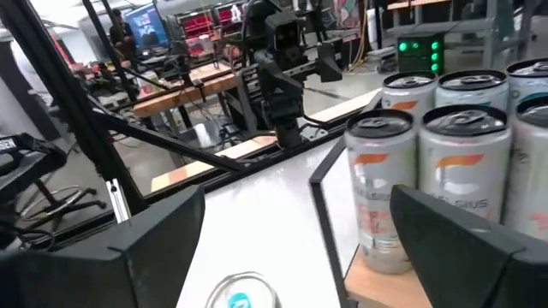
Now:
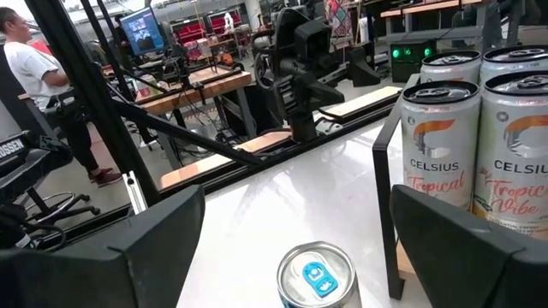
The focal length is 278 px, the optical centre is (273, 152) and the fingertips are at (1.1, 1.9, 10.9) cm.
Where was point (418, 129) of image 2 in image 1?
[357, 160]
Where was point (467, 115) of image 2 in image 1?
[402, 150]
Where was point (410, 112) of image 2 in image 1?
[350, 143]
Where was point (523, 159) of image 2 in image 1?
[452, 195]
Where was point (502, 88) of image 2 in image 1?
[437, 122]
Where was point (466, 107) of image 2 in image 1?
[399, 142]
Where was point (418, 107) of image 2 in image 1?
[355, 139]
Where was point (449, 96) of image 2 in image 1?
[387, 128]
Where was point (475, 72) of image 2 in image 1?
[430, 96]
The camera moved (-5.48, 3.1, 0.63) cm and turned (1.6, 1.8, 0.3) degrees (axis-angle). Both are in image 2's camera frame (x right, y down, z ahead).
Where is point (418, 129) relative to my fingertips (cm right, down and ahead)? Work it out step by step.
Match in image 1: (357, 160)
Lens distortion: small
Corrected for the turn = (357, 160) rotated by (-1.6, -1.8, -0.3) degrees = (348, 167)
Parallax in x = 348 - 418 = -70 px
Pixels from centre = 348 - 273 = 75 px
Depth = (focal length * move right - pixels from centre * move ahead) / parallax = (278 * (-5.48) - 75 * 0.63) / (-70) = (-1523.44 - 47.25) / (-70) = -1570.69 / (-70) = 22.4 cm
Right of the camera = (x - centre x) * depth / focal length = (418 - 273) * 22.4 / 278 = 11.7 cm
Down from the camera = (y - centre y) * depth / focal length = (129 - 152) * 22.4 / 278 = -1.9 cm
Offset = (right, down, depth) - fingertips = (11.7, -1.9, 22.4) - (1.1, 1.9, 10.9) = (10.6, -3.8, 11.5) cm
Between the fingers? no
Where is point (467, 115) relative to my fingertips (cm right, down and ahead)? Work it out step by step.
Match in image 1: (402, 150)
Lens distortion: small
Corrected for the turn = (402, 150) rotated by (-1.6, -1.8, -0.3) degrees = (392, 157)
Parallax in x = 392 - 467 = -75 px
Pixels from centre = 392 - 273 = 119 px
Depth = (focal length * move right - pixels from centre * move ahead) / parallax = (278 * (-5.48) - 119 * 0.63) / (-75) = (-1523.44 - 74.97) / (-75) = -1598.41 / (-75) = 21.3 cm
Right of the camera ≈ 15.1 cm
Down from the camera ≈ -2.8 cm
Offset = (right, down, depth) - fingertips = (15.1, -2.8, 21.3) - (1.1, 1.9, 10.9) = (14.0, -4.7, 10.4) cm
Between the fingers? no
